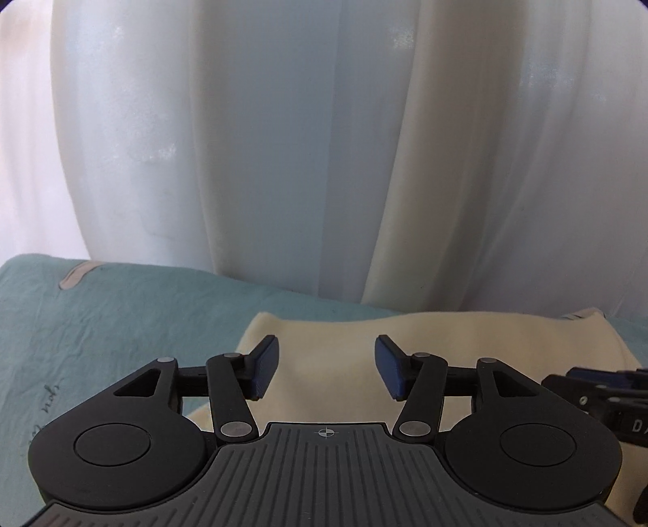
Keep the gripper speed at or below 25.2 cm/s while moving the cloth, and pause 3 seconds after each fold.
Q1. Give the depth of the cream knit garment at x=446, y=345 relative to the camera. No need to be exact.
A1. 21 centimetres

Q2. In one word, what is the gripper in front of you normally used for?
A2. Grasping

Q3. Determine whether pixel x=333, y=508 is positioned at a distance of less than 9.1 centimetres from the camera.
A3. yep

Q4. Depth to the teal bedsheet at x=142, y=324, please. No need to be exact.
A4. 23 centimetres

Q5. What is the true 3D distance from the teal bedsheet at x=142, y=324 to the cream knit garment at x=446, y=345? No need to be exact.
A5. 25 centimetres

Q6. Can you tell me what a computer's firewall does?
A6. Blocks unwanted network traffic

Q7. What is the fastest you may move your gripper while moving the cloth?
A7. You may move the gripper at up to 25.2 cm/s.

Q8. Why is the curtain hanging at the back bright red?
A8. The curtain at the back isn't red; it is a pale whitish colour.

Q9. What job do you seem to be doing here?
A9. I seem to be handling or folding a piece of cloth laid out on a covered surface.

